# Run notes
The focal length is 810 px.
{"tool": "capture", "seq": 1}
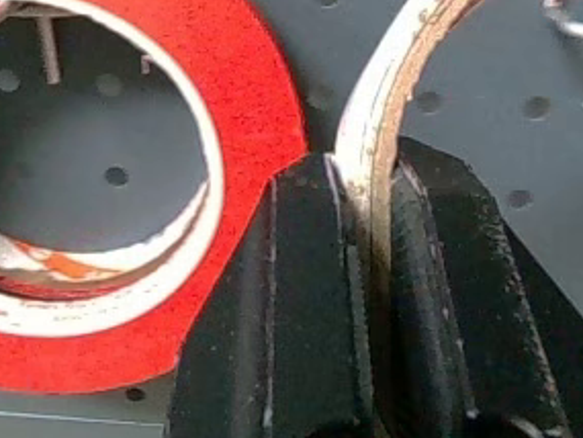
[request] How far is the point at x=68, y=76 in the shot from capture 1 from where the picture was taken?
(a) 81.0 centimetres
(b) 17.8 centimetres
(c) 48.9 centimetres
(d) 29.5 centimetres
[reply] (b) 17.8 centimetres
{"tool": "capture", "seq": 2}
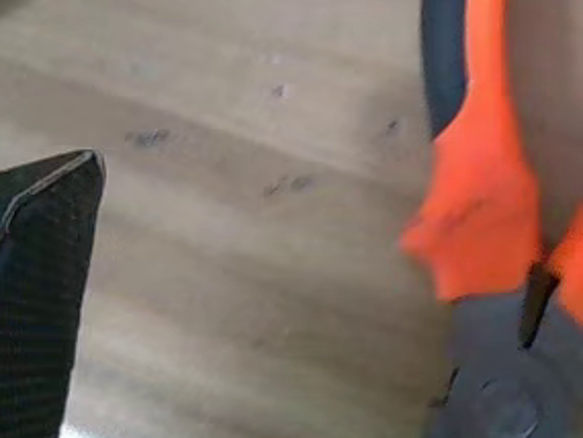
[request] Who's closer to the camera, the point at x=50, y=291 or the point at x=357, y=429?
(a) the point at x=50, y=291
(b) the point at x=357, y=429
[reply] (a) the point at x=50, y=291
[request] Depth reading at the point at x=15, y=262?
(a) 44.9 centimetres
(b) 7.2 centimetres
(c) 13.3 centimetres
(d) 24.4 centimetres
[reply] (b) 7.2 centimetres
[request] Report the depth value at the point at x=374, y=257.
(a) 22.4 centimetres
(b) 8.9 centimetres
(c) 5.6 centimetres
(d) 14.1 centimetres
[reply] (d) 14.1 centimetres
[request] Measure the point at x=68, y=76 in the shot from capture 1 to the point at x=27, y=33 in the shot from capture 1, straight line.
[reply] 1.3 centimetres.
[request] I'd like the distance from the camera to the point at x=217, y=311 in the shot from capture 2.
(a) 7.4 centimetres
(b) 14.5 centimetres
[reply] (b) 14.5 centimetres
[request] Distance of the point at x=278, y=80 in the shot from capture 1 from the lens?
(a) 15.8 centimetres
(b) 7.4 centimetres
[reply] (a) 15.8 centimetres
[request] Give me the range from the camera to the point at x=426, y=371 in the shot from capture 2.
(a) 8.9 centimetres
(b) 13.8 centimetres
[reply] (b) 13.8 centimetres
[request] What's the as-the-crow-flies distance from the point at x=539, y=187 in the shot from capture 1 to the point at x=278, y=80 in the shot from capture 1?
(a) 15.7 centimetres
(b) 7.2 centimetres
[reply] (b) 7.2 centimetres
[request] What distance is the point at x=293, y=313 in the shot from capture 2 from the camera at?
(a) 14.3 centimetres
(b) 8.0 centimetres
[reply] (a) 14.3 centimetres
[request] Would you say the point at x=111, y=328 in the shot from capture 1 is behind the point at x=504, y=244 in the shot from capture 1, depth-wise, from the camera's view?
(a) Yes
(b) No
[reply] (a) Yes
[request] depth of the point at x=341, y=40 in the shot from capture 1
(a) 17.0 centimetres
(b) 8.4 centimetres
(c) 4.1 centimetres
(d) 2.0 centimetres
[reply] (a) 17.0 centimetres
